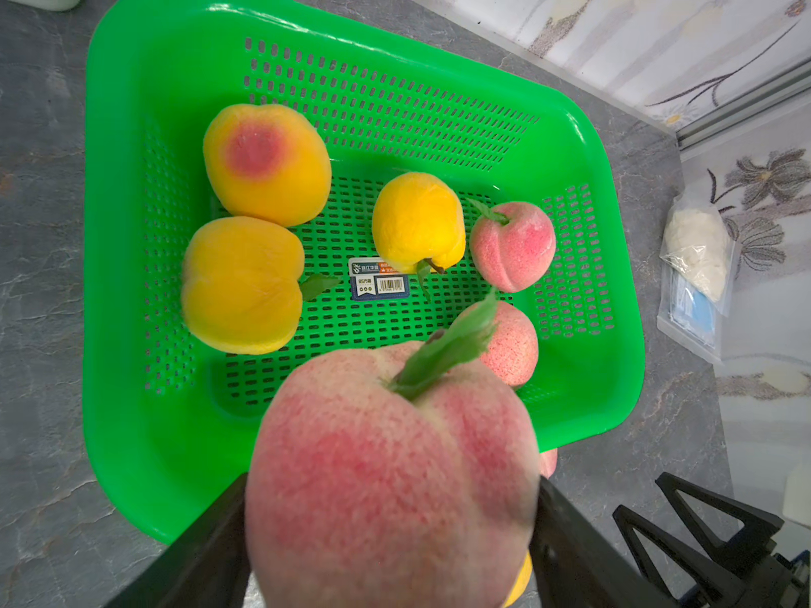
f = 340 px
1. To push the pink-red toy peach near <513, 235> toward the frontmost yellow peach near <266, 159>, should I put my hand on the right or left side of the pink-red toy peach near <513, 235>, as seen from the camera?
right
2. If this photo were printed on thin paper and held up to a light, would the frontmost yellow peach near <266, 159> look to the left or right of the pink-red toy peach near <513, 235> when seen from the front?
left
